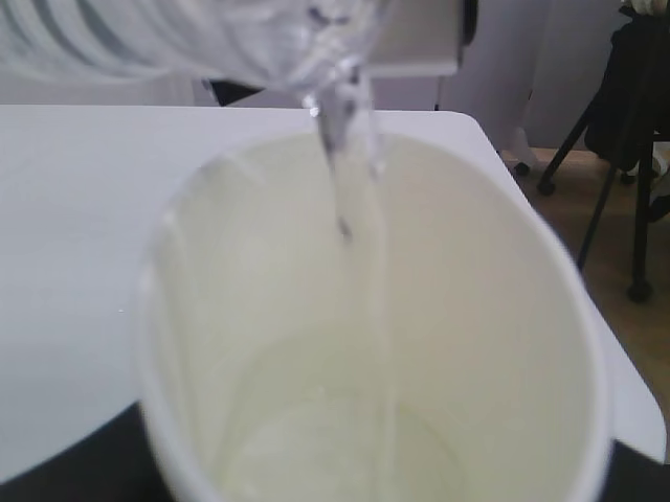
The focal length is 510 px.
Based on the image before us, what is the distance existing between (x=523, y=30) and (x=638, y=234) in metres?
0.84

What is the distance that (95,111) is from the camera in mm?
554

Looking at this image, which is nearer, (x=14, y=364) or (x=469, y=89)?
(x=14, y=364)

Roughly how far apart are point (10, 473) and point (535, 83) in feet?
7.16

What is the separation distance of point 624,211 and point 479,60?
80.3 centimetres

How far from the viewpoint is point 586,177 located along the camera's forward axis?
2.19 metres

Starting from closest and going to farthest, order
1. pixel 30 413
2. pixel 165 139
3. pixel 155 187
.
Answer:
pixel 30 413 → pixel 155 187 → pixel 165 139

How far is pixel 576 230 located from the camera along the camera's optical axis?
1.86 meters

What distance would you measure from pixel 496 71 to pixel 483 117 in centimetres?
18.5

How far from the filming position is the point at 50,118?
53.5 cm

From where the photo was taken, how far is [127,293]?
321mm

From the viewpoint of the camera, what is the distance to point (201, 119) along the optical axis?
54.7cm

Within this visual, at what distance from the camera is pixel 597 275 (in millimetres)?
1680

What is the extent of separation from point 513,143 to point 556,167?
0.668 feet

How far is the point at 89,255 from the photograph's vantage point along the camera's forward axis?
1.149 ft

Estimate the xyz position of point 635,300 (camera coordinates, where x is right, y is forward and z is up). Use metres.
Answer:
(0.917, 1.584, -0.203)

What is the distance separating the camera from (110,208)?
1.311 ft

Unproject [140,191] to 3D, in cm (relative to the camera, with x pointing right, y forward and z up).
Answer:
(-15.8, 42.1, 3.4)

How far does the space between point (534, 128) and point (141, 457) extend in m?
2.34

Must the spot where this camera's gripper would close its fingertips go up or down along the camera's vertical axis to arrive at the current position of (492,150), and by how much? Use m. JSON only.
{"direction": "up", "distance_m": 0.117}

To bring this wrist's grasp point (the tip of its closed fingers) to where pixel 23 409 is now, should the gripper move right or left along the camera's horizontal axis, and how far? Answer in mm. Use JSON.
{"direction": "left", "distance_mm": 153}

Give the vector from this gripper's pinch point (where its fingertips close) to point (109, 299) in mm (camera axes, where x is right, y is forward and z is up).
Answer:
(-140, 195, -5)

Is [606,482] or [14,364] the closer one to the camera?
[606,482]

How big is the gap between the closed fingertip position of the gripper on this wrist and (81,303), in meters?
0.25

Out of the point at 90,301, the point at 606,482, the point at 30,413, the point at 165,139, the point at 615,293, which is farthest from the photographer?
the point at 615,293

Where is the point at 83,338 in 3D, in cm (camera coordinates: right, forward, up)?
(-14.0, 28.9, -5.8)

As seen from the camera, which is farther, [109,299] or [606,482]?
[109,299]
